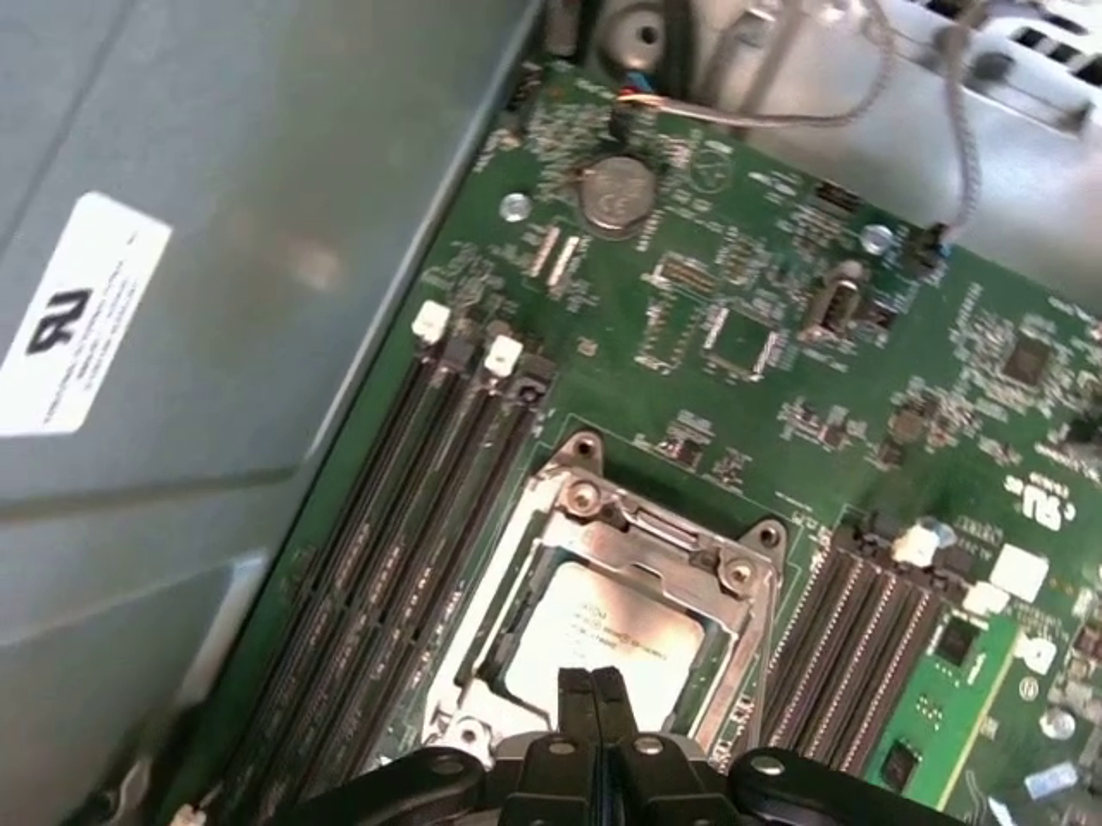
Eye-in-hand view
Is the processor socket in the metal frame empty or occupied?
The socket is occupied by a processor chip.
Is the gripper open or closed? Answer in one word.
Closed
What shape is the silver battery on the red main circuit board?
Round, but the board is green.
Distance of the round coin battery at (615, 193) from the lens?
7.2in
